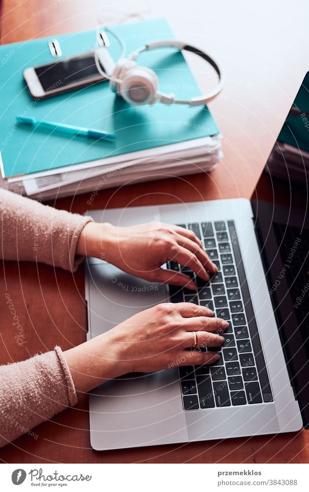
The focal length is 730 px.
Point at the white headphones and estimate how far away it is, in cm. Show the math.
Location: (148, 80)
Edge pixels: (109, 78), (221, 77)
Size in pixels = √((221 − 109)² + (78 − 77)²) = 112 px
Actual size ≈ 17.4 cm
Depth = focal length × actual size ÷ size in pixels = 730 × 17.4 ÷ 112 = 113.4 cm
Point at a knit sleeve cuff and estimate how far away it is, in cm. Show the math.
Location: (67, 377)
Edge pixels: (58, 346), (75, 404)
Size in pixels = √((75 − 58)² + (404 − 346)²) = 60 px
Actual size ≈ 7.8 cm
Depth = focal length × actual size ÷ size in pixels = 730 × 7.8 ÷ 60 = 94.9 cm
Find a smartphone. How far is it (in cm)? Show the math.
Location: (67, 74)
Edge pixels: (28, 86), (112, 60)
Size in pixels = √((112 − 28)² + (86 − 60)²) = 88 px
Actual size ≈ 14.3 cm
Depth = focal length × actual size ÷ size in pixels = 730 × 14.3 ÷ 88 = 118.6 cm
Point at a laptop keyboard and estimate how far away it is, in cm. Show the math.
Location: (239, 335)
Edge pixels: (214, 222), (230, 405)
Size in pixels = √((230 − 214)² + (405 − 222)²) = 184 px
Actual size ≈ 25.2 cm
Depth = focal length × actual size ÷ size in pixels = 730 × 25.2 ÷ 184 = 100.0 cm
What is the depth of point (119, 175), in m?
1.119
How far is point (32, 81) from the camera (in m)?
1.176
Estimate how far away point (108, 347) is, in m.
0.977
